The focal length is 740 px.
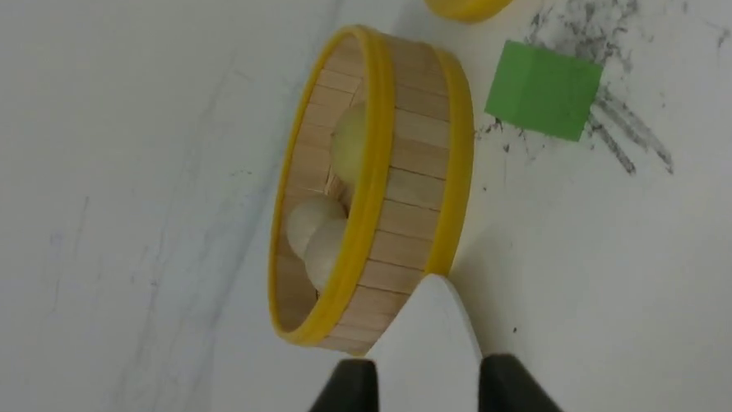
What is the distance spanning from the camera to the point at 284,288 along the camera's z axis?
22.37 inches

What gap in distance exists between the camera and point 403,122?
1.361 feet

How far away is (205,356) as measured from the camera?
1167 millimetres

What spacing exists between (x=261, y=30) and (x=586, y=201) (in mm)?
597

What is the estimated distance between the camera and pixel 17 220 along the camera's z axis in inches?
37.72

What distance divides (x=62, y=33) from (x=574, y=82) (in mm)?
655

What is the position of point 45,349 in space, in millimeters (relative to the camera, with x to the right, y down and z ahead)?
(-467, 210, 1110)

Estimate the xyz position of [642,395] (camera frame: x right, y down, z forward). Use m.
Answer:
(0.098, 0.067, 0.260)

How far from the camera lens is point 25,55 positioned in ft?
2.696

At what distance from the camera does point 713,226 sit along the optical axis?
0.244 metres

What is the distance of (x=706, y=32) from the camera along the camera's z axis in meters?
0.265

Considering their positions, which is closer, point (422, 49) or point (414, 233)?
point (414, 233)

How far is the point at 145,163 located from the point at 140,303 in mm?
249

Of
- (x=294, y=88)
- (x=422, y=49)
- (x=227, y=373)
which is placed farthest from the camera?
(x=227, y=373)

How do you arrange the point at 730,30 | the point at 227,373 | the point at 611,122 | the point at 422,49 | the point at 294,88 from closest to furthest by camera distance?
the point at 730,30, the point at 611,122, the point at 422,49, the point at 294,88, the point at 227,373

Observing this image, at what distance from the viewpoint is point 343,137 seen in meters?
0.476

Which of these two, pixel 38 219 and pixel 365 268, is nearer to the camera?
pixel 365 268

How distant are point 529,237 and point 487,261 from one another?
4.0cm

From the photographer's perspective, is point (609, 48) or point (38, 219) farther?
point (38, 219)

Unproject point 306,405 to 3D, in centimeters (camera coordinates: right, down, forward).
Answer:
(-5.0, 16.7, 62.5)

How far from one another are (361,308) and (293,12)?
49.1cm

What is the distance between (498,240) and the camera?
38.0 cm

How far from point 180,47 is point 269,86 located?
108 mm
